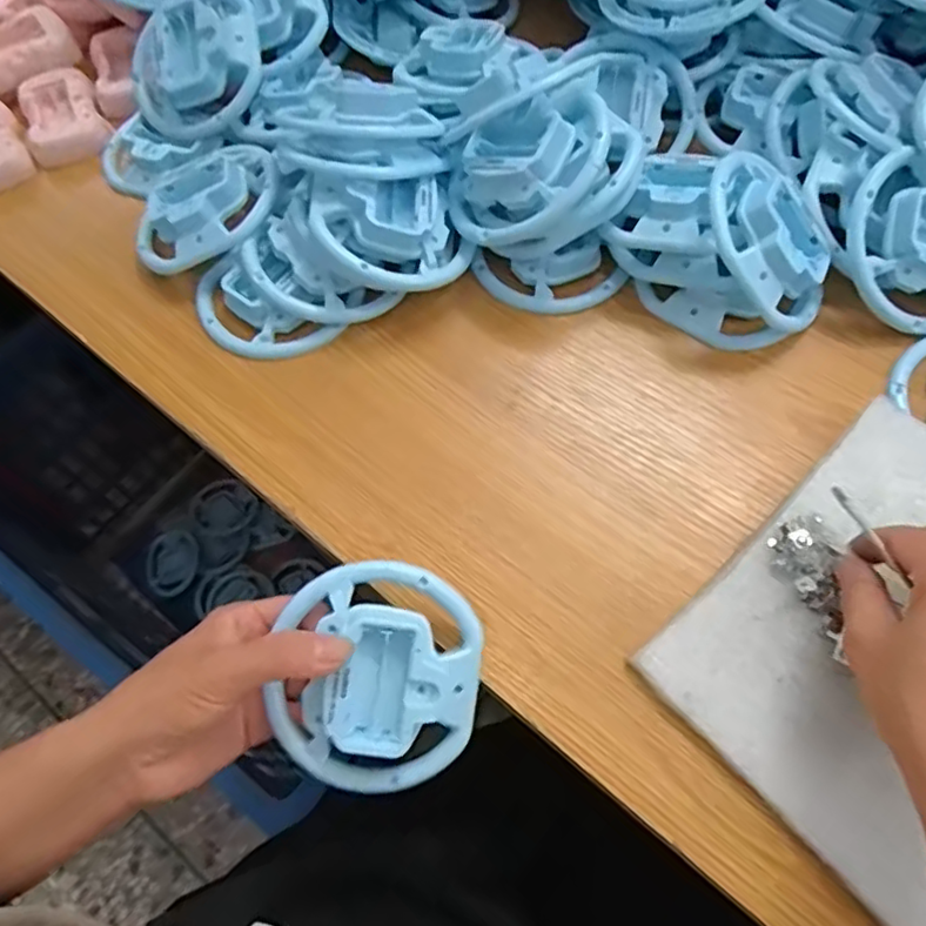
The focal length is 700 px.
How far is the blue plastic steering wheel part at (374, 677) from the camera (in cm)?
32.3
